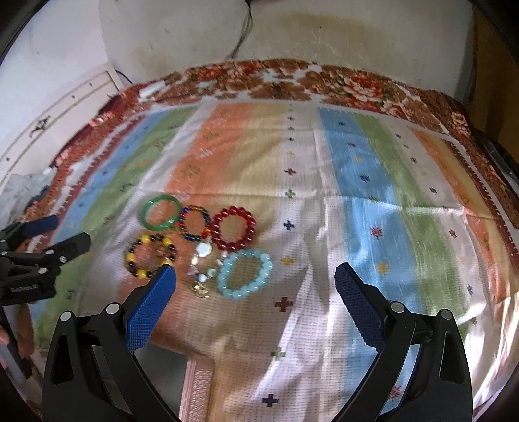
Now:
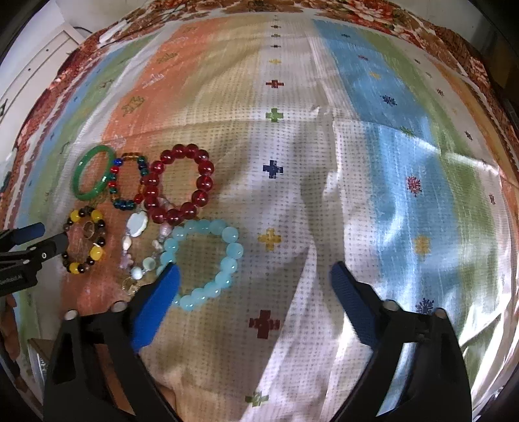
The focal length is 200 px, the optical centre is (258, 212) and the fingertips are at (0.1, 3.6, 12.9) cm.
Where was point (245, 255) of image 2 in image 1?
[273, 268]
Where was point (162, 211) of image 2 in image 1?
[224, 243]
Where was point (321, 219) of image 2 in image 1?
[315, 251]
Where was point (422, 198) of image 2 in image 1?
[383, 240]
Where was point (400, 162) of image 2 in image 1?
[367, 219]
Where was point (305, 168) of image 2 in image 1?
[307, 225]
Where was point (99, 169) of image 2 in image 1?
[166, 212]
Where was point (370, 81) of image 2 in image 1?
[353, 165]
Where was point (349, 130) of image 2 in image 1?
[333, 202]
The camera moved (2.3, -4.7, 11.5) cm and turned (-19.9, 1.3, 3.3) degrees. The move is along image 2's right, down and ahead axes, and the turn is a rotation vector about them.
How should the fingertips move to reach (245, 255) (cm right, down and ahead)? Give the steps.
In image 1: (273, 268)
Lens distortion: small
With the camera's turn undone = (273, 268) rotated by (19.9, -1.3, -3.3) degrees = (269, 196)
Disparity in y = 196 - 255 = -59 px
Pixels from centre = 196 - 212 = -16 px
Depth = (focal length · move down - pixels from centre · move ahead) / disparity = (200 · (-4.7) - (-16) · 11.5) / (-59) = (-940 - (-184)) / (-59) = -756 / (-59) = 12.8 cm
Right of the camera = (x - centre x) · depth / focal length = (245 - 258) · 12.8 / 200 = -0.8 cm
Down from the camera = (y - centre y) · depth / focal length = (255 - 212) · 12.8 / 200 = 2.8 cm
From the fingertips = (right, down, depth) - fingertips = (-0.8, 2.8, 12.8) - (0.1, 3.6, 12.9) = (-0.9, -0.8, -0.1) cm
If I closed now, would that point be between the fingertips? yes
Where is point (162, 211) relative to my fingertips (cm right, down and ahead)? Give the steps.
In image 1: (224, 243)
Lens distortion: too large to triangulate
Depth ≈ 14.3 cm
Right of the camera ≈ -7.4 cm
Down from the camera ≈ -0.1 cm
From the fingertips = (right, down, depth) - fingertips = (-7.4, -0.1, 14.3) - (0.1, 3.6, 12.9) = (-7.5, -3.7, 1.4) cm
If I closed now, would that point be between the fingertips? no
